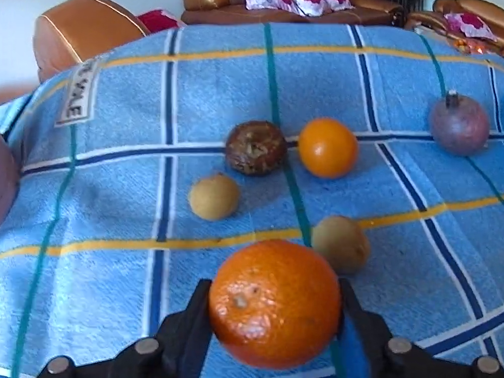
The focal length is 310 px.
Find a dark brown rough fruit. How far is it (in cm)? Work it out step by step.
Pixel: (256, 148)
Opposite edges: (224, 148), (286, 148)
Apparent size = 286 − 224 = 62 px
Physical size ≈ 3.9 cm
Depth = focal length × physical size ÷ apparent size = 310 × 3.9 ÷ 62 = 19.5 cm
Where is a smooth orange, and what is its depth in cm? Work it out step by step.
Pixel: (328, 148)
Opposite edges: (297, 148), (358, 148)
Apparent size = 358 − 297 = 61 px
Physical size ≈ 3.8 cm
Depth = focal length × physical size ÷ apparent size = 310 × 3.8 ÷ 61 = 19.3 cm
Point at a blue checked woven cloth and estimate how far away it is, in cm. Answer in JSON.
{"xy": [433, 294], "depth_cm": 13.7}
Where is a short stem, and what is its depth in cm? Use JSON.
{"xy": [452, 99], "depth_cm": 18.8}
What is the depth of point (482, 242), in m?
0.16
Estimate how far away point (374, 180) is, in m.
0.20
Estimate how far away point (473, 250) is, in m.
0.15
